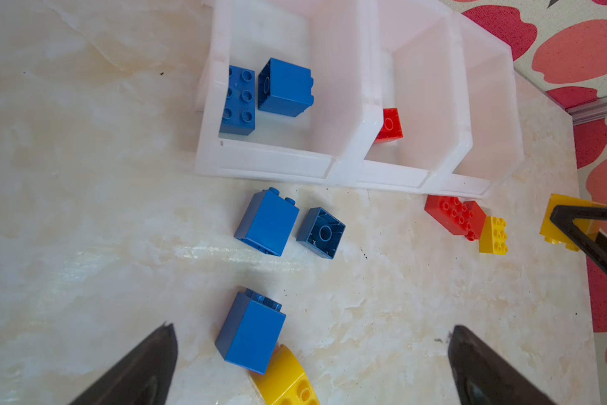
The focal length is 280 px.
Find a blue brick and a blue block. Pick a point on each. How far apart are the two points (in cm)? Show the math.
Blue brick: pixel (271, 213), depth ≈ 21.3 cm
Blue block: pixel (255, 320), depth ≈ 19.6 cm
Offset in the image plane ≈ 6.8 cm
Depth offset = 21.3 − 19.6 = 1.7 cm
Total distance = √(offset in the image plane² + depth offset²) = √(6.8² + 1.7²) = 7.0 cm
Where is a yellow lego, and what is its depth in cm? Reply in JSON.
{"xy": [285, 388], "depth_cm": 19.4}
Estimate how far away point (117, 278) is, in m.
0.185
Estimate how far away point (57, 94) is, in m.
0.183
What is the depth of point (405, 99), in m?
0.330
